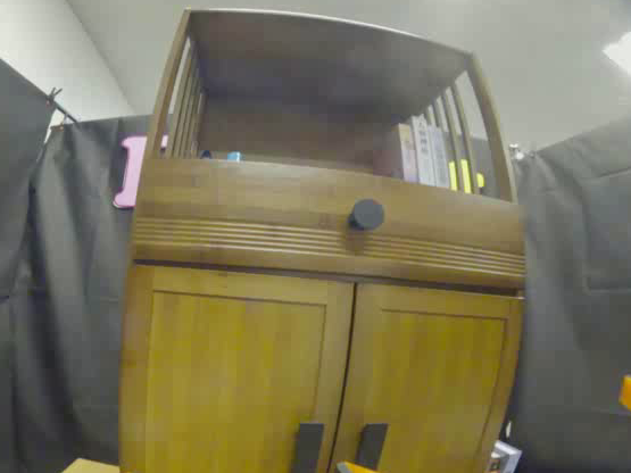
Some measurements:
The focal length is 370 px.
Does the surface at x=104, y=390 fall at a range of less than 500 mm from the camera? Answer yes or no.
no
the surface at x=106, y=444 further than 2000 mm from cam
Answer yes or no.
no
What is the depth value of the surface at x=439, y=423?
429 mm
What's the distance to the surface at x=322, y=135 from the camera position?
952 mm
